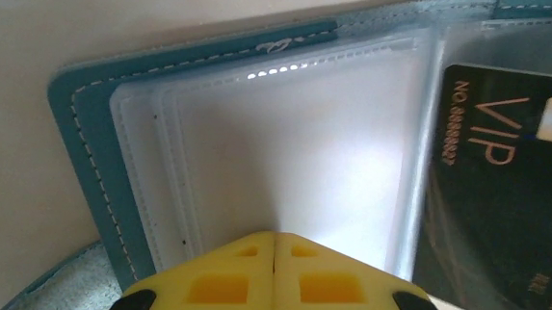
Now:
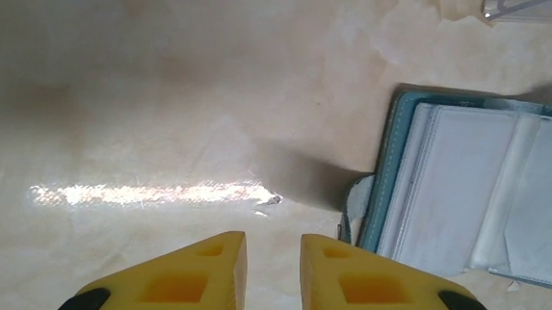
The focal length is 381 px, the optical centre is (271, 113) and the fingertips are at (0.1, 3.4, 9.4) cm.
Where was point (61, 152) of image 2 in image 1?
out of view
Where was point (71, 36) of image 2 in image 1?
out of view
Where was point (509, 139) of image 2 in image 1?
[420, 83]
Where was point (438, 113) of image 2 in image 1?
[170, 101]
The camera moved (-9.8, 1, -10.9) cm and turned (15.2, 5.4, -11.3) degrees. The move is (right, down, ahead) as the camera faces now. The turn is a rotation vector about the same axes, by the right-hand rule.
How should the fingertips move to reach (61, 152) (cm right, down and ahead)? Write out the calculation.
Same point in image 1: out of view, so can't triangulate
Estimated depth ~ 12.1 cm
Right of the camera = (x - centre x) * depth / focal length = (61 - 271) * 12.1 / 381 = -6.7 cm
Down from the camera = (y - centre y) * depth / focal length = (152 - 113) * 12.1 / 381 = 1.2 cm
Offset = (right, down, depth) - fingertips = (-6.7, 1.2, 12.1) - (0.1, 3.4, 9.4) = (-6.8, -2.2, 2.7) cm
Is that point where the fingertips would close? no
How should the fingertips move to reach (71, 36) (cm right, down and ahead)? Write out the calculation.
Same point in image 1: out of view, so can't triangulate
Estimated depth ~ 11.3 cm
Right of the camera = (x - centre x) * depth / focal length = (71 - 271) * 11.3 / 381 = -5.9 cm
Down from the camera = (y - centre y) * depth / focal length = (36 - 113) * 11.3 / 381 = -2.3 cm
Offset = (right, down, depth) - fingertips = (-5.9, -2.3, 11.3) - (0.1, 3.4, 9.4) = (-6.0, -5.7, 1.9) cm
Is that point where the fingertips would close? no
